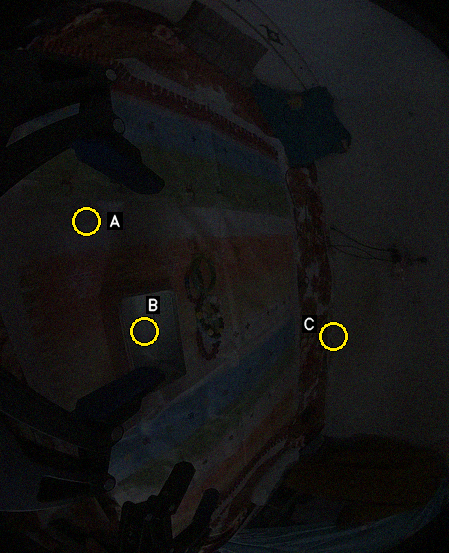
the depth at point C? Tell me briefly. Estimated at 1035 millimetres.
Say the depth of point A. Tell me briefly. Approximately 238 millimetres.
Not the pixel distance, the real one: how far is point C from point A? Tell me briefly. roughly 1201 millimetres
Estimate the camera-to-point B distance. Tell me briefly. That's 324 millimetres.
